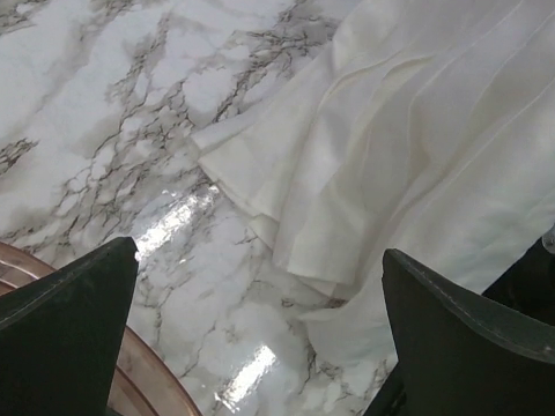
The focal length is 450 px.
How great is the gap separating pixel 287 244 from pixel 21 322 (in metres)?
0.32

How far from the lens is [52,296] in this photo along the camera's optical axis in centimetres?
9.9

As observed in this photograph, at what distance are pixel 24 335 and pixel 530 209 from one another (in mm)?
274

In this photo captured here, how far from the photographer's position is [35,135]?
384 millimetres

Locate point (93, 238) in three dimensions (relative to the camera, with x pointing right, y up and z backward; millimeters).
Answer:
(-154, -26, -376)

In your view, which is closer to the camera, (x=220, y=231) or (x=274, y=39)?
(x=220, y=231)

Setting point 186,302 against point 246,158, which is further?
point 246,158

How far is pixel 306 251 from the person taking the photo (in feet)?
1.29

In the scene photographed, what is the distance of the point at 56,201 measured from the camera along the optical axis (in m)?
0.37

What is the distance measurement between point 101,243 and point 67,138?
9.9 centimetres

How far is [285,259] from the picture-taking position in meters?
0.40

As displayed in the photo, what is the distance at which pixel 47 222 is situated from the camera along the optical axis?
14.43 inches

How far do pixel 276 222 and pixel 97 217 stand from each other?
0.17m

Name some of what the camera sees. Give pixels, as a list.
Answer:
- skirt (457, 117)

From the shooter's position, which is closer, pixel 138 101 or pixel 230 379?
pixel 230 379

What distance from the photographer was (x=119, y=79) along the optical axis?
16.98 inches

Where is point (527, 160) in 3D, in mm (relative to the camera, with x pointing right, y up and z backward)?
(141, 27, -253)

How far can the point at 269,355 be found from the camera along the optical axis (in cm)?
40.5
